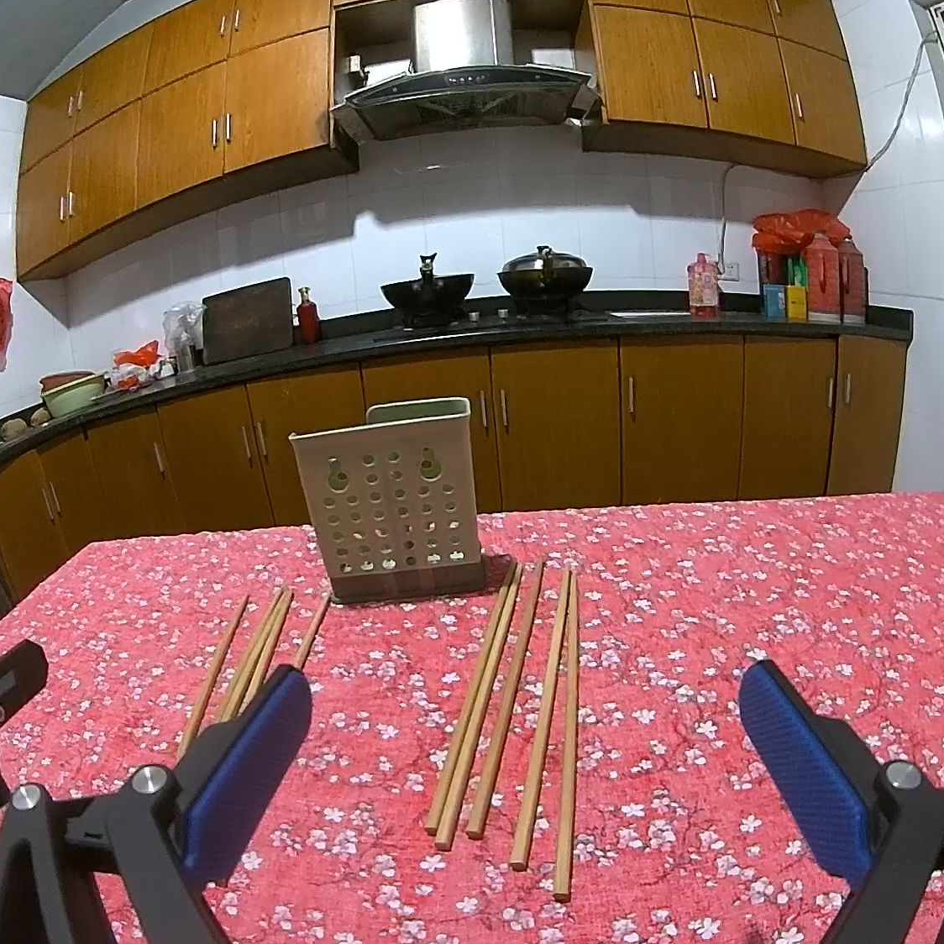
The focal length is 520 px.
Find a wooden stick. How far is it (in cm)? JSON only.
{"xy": [476, 825], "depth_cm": 21.0}
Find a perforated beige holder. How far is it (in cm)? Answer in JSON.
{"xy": [387, 488], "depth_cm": 36.6}
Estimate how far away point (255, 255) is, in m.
1.683
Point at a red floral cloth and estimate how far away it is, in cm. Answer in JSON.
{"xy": [919, 624], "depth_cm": 30.9}
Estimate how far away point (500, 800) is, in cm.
22.8
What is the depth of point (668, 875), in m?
0.181
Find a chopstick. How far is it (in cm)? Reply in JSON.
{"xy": [504, 616], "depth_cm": 36.9}
